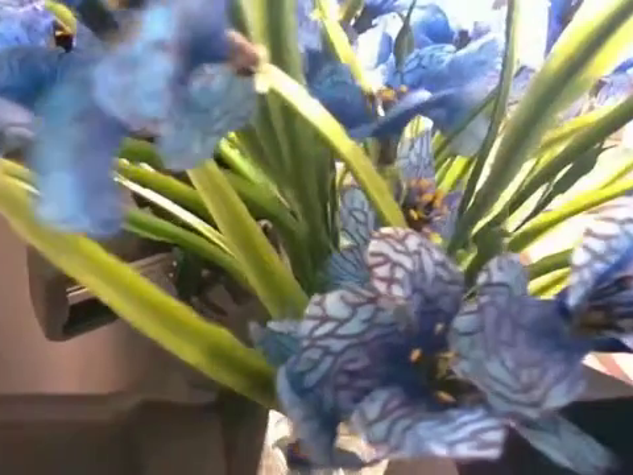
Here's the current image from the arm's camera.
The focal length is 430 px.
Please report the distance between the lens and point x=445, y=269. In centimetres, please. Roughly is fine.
Approx. 8 centimetres.
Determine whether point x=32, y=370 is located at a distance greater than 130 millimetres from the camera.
Yes.
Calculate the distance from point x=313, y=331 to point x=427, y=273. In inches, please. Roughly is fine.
Approx. 1 inch.
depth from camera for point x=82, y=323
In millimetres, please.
Approx. 198 millimetres.
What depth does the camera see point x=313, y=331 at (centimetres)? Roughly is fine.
Approx. 8 centimetres.
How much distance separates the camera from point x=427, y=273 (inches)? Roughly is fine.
Approx. 3 inches.
